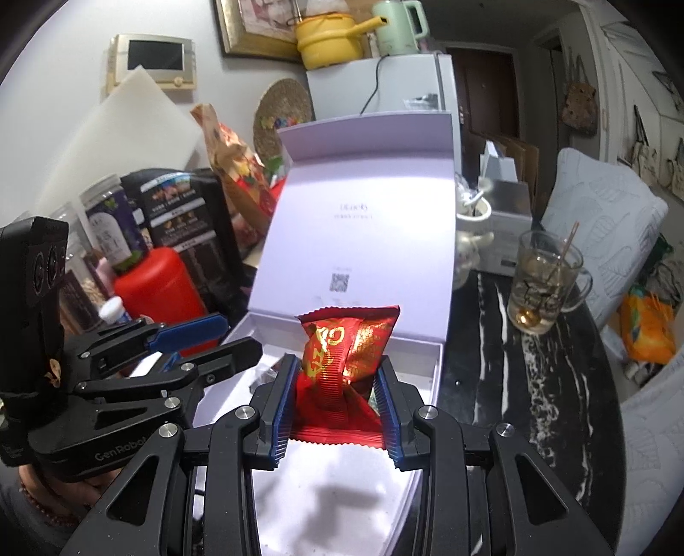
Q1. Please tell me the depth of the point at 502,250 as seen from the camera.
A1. Around 0.339 metres.

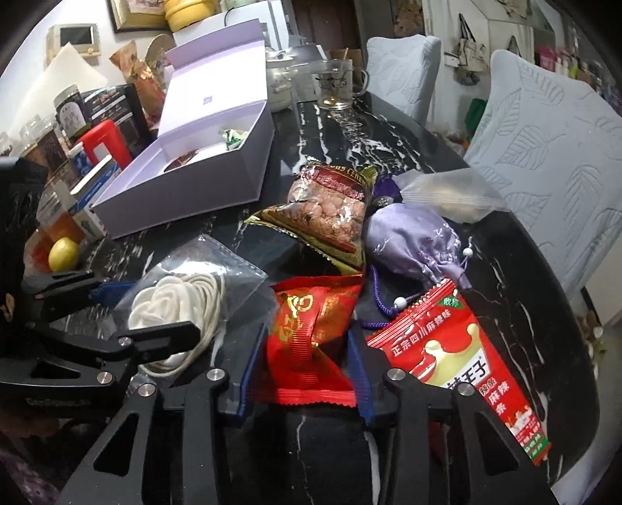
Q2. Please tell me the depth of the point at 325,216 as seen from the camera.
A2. Around 0.135 metres.

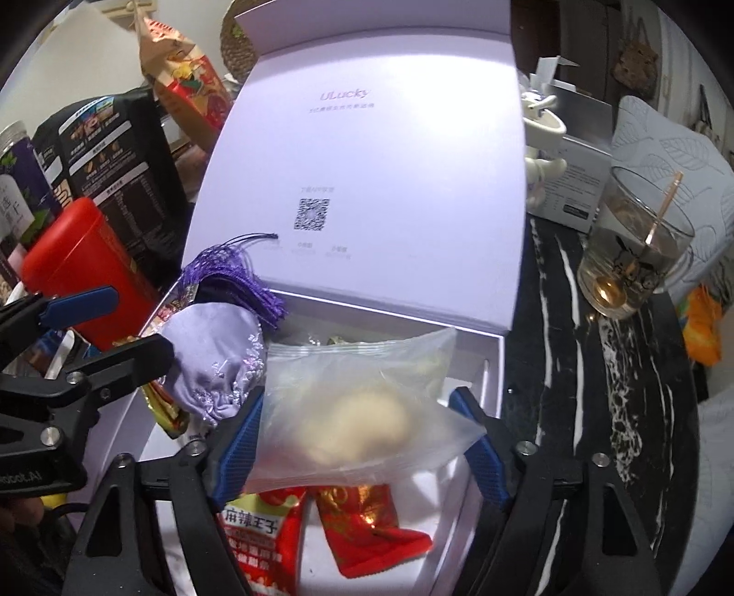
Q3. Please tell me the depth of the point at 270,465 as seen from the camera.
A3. Around 0.093 metres.

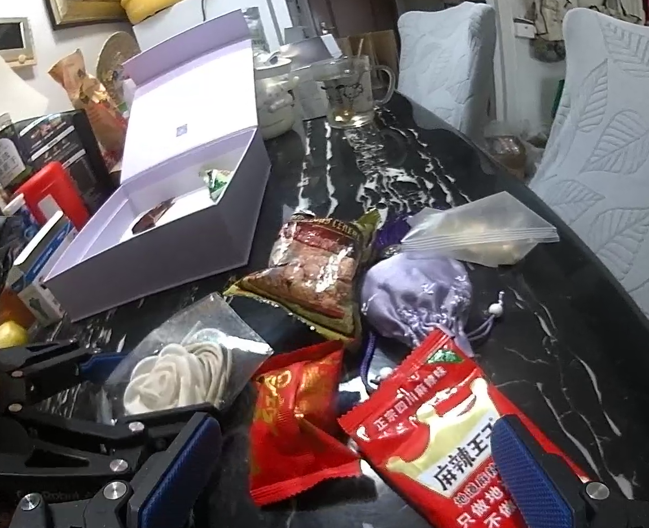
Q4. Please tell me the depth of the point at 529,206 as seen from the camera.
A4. Around 0.248 metres.

